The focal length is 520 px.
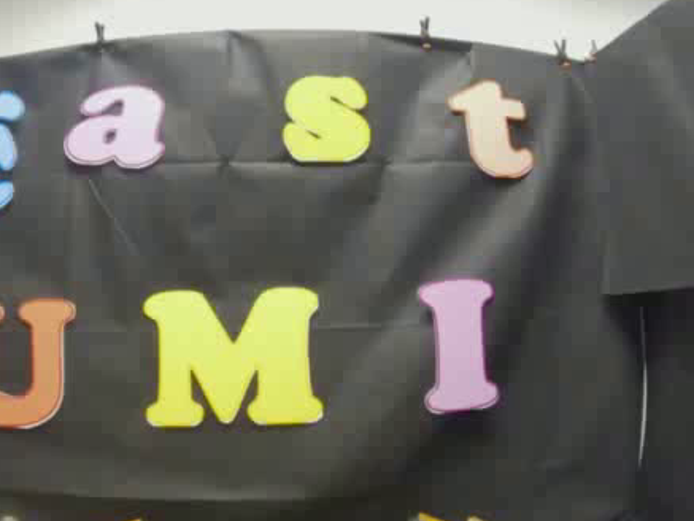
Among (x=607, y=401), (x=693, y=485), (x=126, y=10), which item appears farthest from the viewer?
(x=126, y=10)

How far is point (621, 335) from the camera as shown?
1089mm

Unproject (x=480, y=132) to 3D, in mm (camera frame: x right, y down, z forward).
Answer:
(341, -369, 1231)

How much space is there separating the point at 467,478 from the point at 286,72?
1133 millimetres

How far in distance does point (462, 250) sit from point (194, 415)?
27.15 inches

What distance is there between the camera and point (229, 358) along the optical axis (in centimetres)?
96.6

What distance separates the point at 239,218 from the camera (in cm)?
105.7

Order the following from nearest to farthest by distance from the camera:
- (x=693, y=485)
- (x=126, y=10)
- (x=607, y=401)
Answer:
1. (x=693, y=485)
2. (x=607, y=401)
3. (x=126, y=10)

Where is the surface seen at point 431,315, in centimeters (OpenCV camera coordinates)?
(17.6, 12.5, 104.9)

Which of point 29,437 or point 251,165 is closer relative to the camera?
point 29,437

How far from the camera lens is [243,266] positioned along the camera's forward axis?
1.030m

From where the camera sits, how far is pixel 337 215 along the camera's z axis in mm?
1098

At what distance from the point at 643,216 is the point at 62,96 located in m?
1.418

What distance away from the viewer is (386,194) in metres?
1.132

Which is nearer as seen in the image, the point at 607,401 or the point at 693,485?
the point at 693,485

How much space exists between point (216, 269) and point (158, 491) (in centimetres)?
52.3

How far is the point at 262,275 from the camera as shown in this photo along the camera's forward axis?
1031mm

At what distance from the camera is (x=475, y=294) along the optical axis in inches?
42.37

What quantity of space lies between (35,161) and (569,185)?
4.203 ft

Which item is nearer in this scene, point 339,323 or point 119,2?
point 339,323

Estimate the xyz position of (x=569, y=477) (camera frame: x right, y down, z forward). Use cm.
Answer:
(51.5, 51.5, 96.9)

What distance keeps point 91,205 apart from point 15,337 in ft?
1.178

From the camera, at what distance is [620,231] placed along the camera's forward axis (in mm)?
1165
